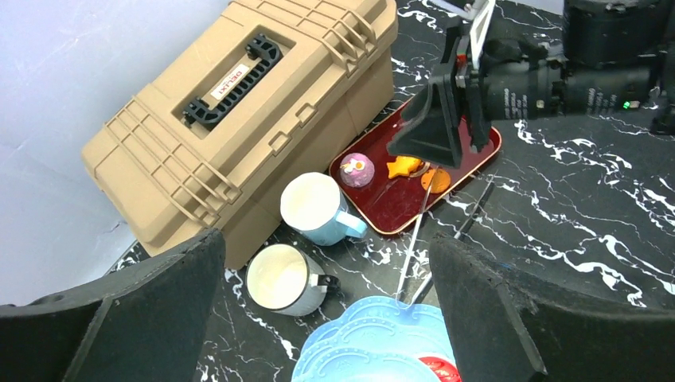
> If a horizontal line sweeps up the photo from its bottom edge, which would it touch first, the white mug at <289, 284> or the light-blue mug at <315, 214>?
the white mug
> From the camera's view, which side of the gripper is the white mug at <289, 284> not on, left or right?
right
